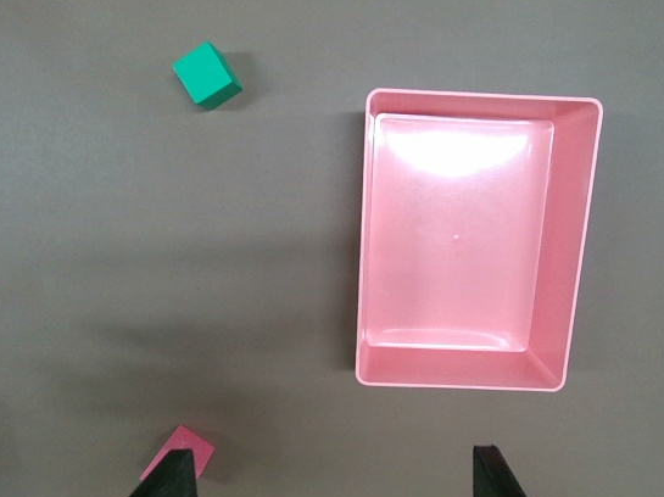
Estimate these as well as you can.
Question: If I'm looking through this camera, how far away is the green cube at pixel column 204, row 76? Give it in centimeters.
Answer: It's about 51.2 centimeters away.

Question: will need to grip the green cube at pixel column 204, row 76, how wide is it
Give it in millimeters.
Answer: roughly 52 millimeters

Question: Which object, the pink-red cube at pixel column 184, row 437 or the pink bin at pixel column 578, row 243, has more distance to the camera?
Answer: The pink-red cube is more distant.

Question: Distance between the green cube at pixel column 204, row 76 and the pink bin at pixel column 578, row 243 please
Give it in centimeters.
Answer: Close to 44.8 centimeters.

